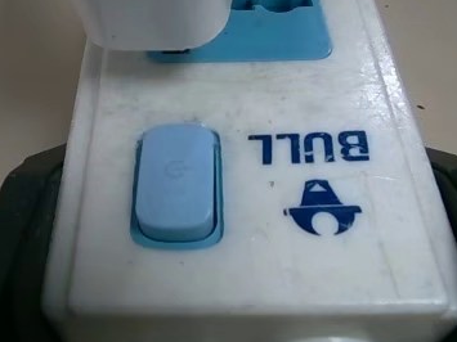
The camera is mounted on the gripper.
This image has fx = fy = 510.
Q1. How wide is the blue switch where the fingers would close on it, in millimeters?
A1. 13 mm

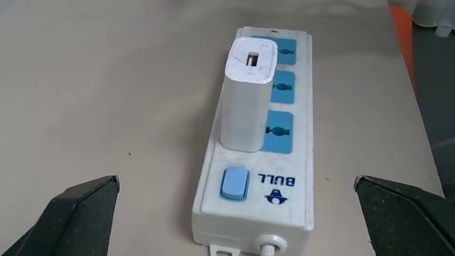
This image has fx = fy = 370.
Q2. How wide is the switch where the fingers would close on it, in millimeters?
A2. 13 mm

